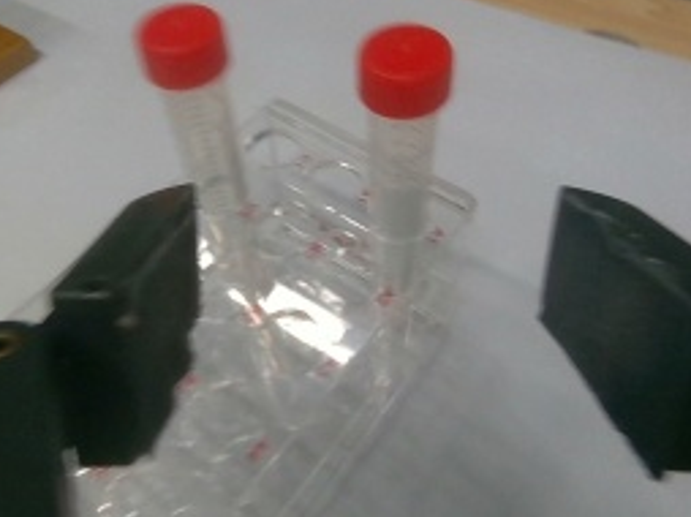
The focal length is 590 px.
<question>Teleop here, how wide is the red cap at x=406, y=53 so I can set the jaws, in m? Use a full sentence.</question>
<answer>Edge to edge, the red cap at x=406, y=53 spans 0.019 m.</answer>
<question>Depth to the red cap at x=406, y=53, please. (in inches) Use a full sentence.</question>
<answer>From where the picture was taken, the red cap at x=406, y=53 is about 4.9 in away.</answer>
